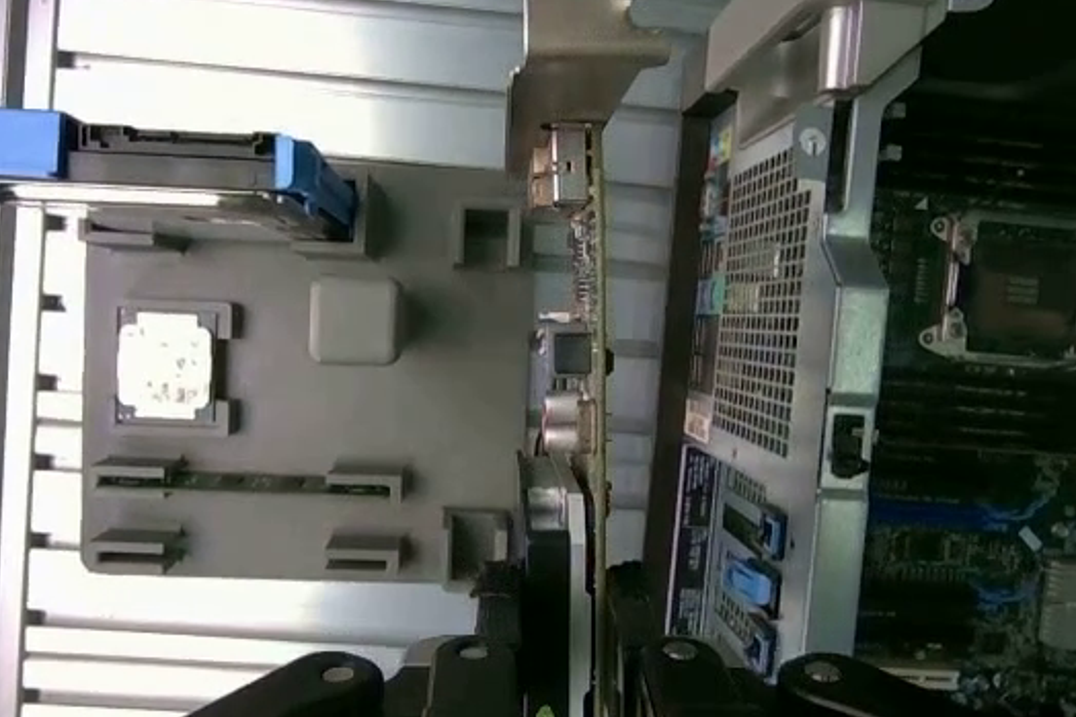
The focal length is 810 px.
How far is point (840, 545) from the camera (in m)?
0.251
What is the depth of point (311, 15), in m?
0.399
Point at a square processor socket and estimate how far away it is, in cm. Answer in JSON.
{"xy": [1025, 276], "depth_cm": 40.4}
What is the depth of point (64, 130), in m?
0.245
